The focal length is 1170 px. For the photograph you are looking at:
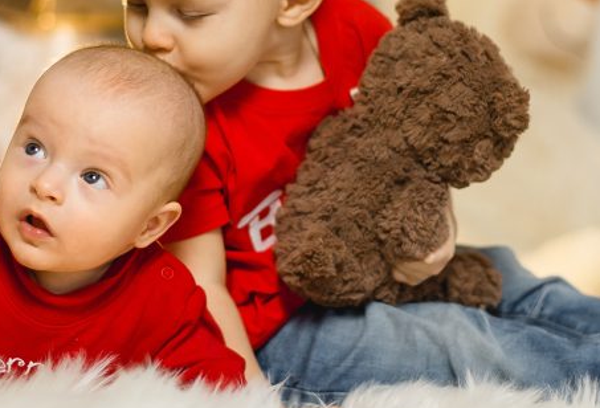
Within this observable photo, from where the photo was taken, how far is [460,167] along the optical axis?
3.63ft

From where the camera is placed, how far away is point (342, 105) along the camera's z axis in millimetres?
1195

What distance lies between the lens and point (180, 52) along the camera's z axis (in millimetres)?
1030

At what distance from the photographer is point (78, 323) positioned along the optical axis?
98cm

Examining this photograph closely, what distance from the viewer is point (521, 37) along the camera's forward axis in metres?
2.15

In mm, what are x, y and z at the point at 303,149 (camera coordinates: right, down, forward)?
(4, -56, 1185)

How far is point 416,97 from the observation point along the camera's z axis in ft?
3.61

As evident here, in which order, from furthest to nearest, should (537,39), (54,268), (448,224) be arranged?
(537,39), (448,224), (54,268)

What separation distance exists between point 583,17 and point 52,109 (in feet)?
4.46

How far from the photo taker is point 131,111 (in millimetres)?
932

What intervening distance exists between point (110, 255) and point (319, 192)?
0.78 ft

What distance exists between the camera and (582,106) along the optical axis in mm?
2607

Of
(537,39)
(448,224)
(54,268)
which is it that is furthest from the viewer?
(537,39)

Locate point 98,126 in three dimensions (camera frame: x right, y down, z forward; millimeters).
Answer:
(-161, -62, 925)

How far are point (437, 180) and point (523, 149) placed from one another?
3.42ft

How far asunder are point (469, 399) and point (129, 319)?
0.29m

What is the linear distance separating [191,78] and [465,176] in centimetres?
28

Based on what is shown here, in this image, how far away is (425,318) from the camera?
45.7 inches

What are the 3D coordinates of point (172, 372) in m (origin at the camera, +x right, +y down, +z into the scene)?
(-0.10, 0.14, 0.96)

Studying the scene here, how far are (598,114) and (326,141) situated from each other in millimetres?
1589

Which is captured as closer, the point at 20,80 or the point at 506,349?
the point at 506,349

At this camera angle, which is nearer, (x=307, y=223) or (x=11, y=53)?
(x=307, y=223)
